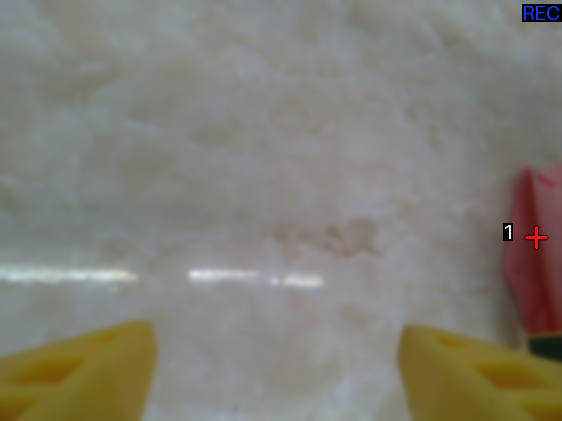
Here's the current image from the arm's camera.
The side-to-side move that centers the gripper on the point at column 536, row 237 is 21 cm right.
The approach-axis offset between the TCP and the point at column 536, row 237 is 18 cm.
